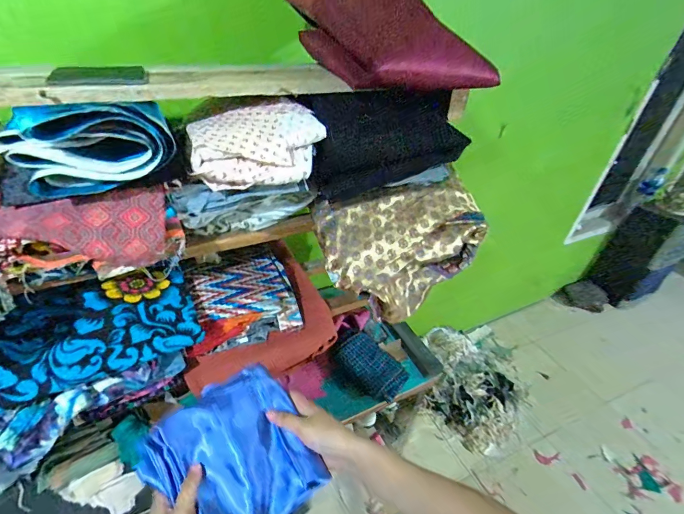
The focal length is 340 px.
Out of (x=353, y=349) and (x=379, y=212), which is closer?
(x=379, y=212)

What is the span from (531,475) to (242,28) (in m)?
1.701

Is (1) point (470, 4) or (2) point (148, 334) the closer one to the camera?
(2) point (148, 334)

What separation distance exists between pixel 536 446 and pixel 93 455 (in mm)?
1488

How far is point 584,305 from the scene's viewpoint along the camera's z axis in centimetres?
216.1

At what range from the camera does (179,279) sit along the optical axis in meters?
0.564

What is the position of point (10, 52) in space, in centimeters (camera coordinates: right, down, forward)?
(-68.3, -41.9, 68.6)

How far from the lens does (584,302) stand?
2153mm

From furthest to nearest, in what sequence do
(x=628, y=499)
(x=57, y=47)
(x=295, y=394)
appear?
(x=628, y=499) → (x=57, y=47) → (x=295, y=394)

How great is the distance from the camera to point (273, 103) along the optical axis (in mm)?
507

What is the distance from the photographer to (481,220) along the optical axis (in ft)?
1.958

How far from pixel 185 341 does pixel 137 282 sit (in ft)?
0.453

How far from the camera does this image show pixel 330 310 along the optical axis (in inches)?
29.29

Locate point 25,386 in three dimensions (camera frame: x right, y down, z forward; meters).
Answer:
(-0.396, 0.161, 0.404)

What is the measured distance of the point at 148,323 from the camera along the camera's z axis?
495mm

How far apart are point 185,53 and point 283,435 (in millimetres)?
884

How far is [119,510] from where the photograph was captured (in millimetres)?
611

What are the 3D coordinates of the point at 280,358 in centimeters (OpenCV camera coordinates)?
(-12.5, 20.4, 67.2)

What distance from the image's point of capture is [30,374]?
41.2 cm

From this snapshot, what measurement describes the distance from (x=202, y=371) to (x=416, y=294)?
409mm

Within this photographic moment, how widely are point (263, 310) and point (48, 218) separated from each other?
1.085 ft

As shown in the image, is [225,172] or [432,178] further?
[432,178]

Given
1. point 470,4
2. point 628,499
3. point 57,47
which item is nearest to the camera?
point 470,4
